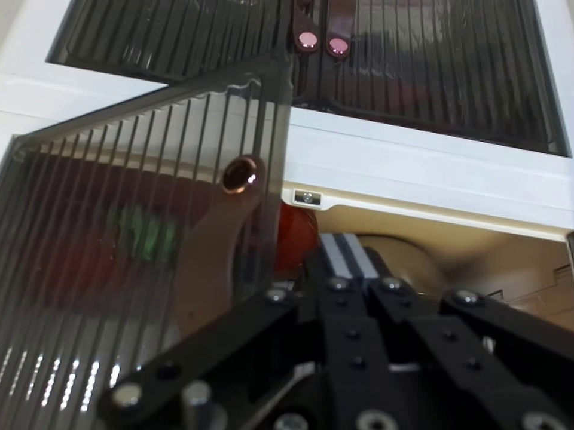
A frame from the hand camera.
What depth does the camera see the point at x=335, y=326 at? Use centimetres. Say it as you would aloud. Ten centimetres
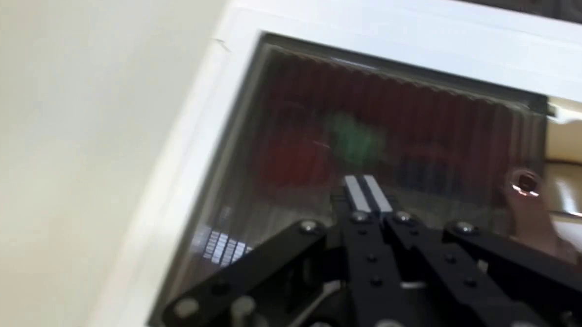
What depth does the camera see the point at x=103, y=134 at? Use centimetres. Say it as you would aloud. Fifty-two centimetres
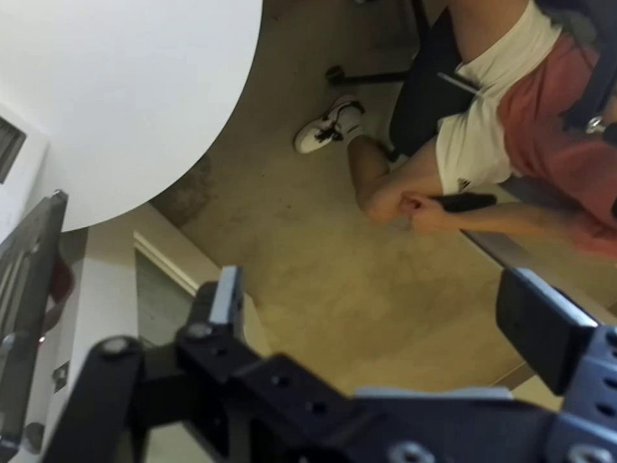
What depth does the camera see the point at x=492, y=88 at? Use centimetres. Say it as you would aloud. One hundred twelve centimetres
